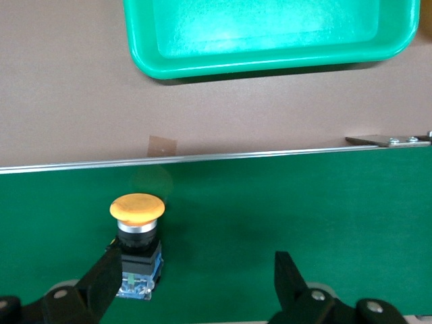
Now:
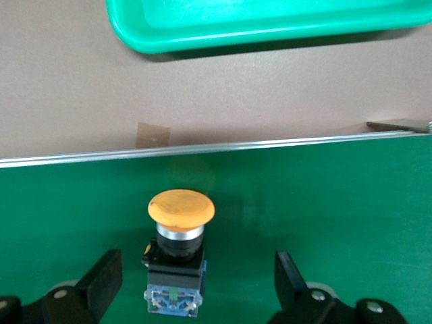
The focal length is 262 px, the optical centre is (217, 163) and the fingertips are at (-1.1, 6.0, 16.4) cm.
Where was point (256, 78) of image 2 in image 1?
[251, 99]
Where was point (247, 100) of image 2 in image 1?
[243, 117]
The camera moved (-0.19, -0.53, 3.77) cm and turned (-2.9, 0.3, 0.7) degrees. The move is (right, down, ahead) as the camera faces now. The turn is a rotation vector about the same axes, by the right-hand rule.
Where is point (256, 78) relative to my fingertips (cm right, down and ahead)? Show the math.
Match in image 1: (251, 99)
Lens distortion: small
Corrected for the turn = (251, 99) rotated by (2.9, -0.3, -0.7) degrees = (249, 84)
Disparity in x = 249 - 256 = -7 px, too small to triangulate
Estimated depth ≈ 22.1 cm
Right of the camera = (x - centre x) * depth / focal length = (256 - 217) * 22.1 / 262 = 3.3 cm
Down from the camera = (y - centre y) * depth / focal length = (78 - 163) * 22.1 / 262 = -7.2 cm
Offset = (right, down, depth) - fingertips = (3.3, -7.2, 22.1) - (-1.1, 6.0, 16.4) = (4.4, -13.2, 5.7) cm
Between the fingers? no
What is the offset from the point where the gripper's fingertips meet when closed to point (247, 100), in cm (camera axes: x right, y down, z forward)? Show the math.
Match in image 1: (243, 117)
Lens distortion: small
Corrected for the turn = (243, 117) rotated by (2.9, -0.3, -0.7) degrees = (241, 103)
Disparity in x = 241 - 247 = -6 px, too small to triangulate
Estimated depth ≈ 22.5 cm
Right of the camera = (x - centre x) * depth / focal length = (247 - 217) * 22.5 / 262 = 2.6 cm
Down from the camera = (y - centre y) * depth / focal length = (100 - 163) * 22.5 / 262 = -5.4 cm
Offset = (right, down, depth) - fingertips = (2.6, -5.4, 22.5) - (-1.1, 6.0, 16.4) = (3.7, -11.4, 6.1) cm
Between the fingers? no
